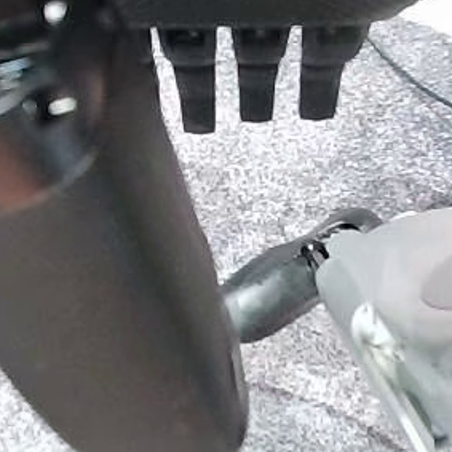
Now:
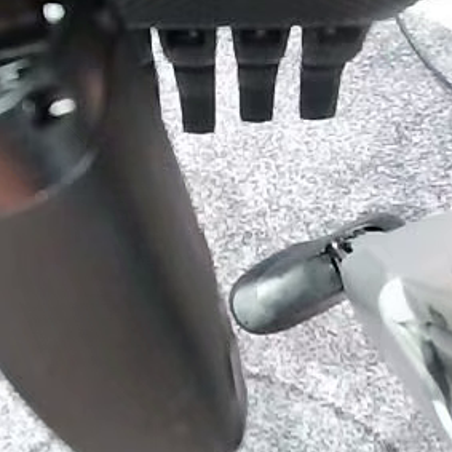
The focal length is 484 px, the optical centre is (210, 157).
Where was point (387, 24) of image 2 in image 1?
hidden
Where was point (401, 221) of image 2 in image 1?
[373, 214]
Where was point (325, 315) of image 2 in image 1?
[308, 316]
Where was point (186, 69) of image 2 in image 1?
on the gripper
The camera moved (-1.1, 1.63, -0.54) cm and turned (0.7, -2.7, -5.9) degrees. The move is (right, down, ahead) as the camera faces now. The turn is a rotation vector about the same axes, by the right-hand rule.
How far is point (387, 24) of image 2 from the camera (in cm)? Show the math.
Match in image 1: hidden, so can't triangulate
Depth by eye ≈ 53.8 cm
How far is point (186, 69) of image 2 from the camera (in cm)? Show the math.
Match in image 1: it moves with the camera, so can't triangulate
Depth by eye ≈ 14.2 cm
